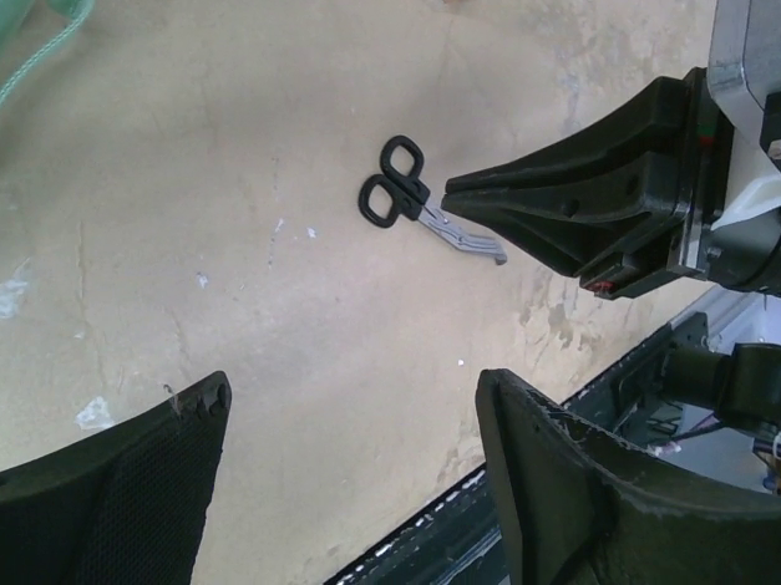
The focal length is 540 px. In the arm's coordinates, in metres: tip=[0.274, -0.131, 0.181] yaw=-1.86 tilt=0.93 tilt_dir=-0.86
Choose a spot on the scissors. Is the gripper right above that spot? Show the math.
Scissors: pixel (411, 193)
Where the gripper would land: (184, 312)
Offset right in the image ≈ 0.150 m
Offset up in the image ≈ 0.071 m
Image right, in the arm's axes = (cos(yaw), sin(yaw)) = (cos(-1.86), sin(-1.86)) = (-0.285, -0.958)
Image up, in the arm's axes = (-sin(yaw), cos(yaw)) = (0.958, -0.285)
Move = offset right × image right + offset up × image up = 0.150 × (-0.285, -0.958) + 0.071 × (0.958, -0.285) = (0.025, -0.164) m
Target = tip + move = (0.274, -0.131) + (0.025, -0.164) = (0.299, -0.295) m
Distance to move = √(0.025² + (-0.164)²) = 0.166 m
Lined up (within 0.02 m)? 0.166 ≥ 0.02, so no
